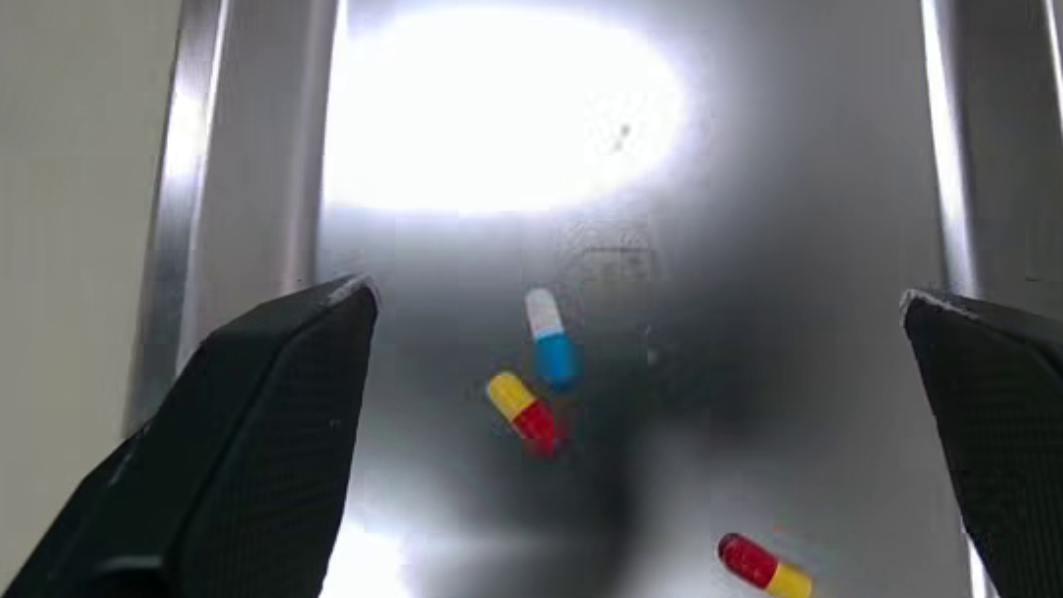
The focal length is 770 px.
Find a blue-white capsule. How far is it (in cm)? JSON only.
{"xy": [556, 357], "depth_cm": 18.0}
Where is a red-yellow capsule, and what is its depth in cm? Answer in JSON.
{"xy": [512, 398], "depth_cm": 17.7}
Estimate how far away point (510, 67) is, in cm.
19.5
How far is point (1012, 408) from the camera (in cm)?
7.6
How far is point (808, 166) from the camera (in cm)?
19.3
